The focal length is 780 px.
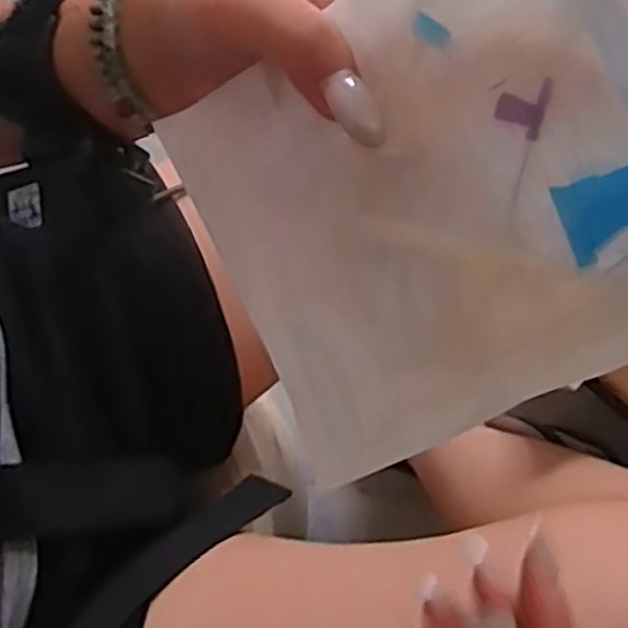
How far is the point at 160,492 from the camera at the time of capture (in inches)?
18.07

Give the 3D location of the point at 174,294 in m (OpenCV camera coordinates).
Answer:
(-0.077, -0.016, 0.466)

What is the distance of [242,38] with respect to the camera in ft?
0.684

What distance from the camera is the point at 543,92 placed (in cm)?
17.4

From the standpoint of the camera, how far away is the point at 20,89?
293 millimetres

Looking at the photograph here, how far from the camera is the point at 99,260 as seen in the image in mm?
468

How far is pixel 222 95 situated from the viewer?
0.746 ft

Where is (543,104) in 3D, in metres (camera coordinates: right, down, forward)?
(0.055, -0.050, 0.175)

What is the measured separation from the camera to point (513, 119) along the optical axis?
0.180 m

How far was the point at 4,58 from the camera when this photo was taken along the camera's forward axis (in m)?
0.293

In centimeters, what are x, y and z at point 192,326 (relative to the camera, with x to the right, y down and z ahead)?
(-6.6, 0.3, 46.3)

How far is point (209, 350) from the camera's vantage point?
46.2 centimetres
